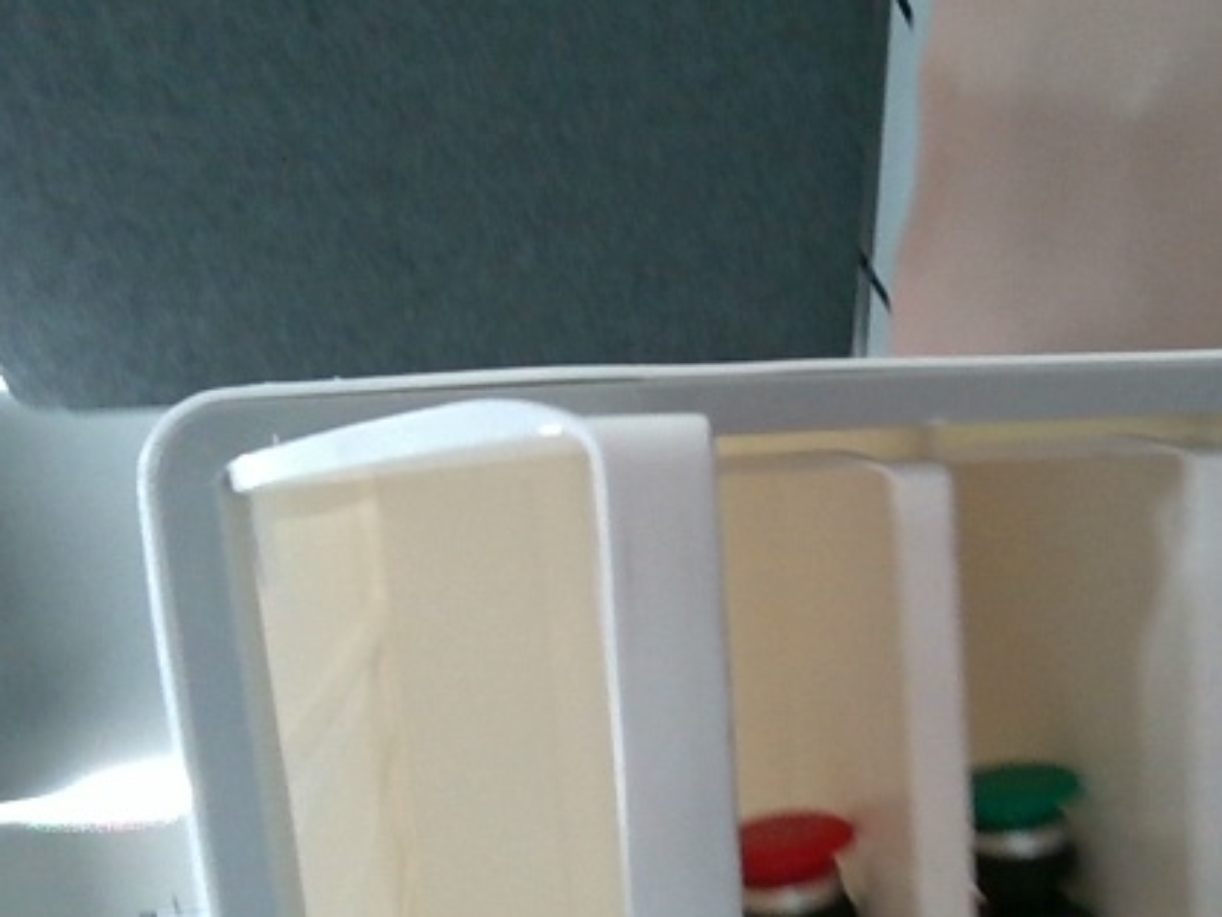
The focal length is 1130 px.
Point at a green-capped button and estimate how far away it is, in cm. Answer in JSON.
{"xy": [1019, 793], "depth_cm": 31.0}
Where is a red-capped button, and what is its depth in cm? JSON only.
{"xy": [787, 845], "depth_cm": 29.5}
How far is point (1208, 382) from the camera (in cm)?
22.9
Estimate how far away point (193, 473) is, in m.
0.185
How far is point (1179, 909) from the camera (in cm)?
26.2
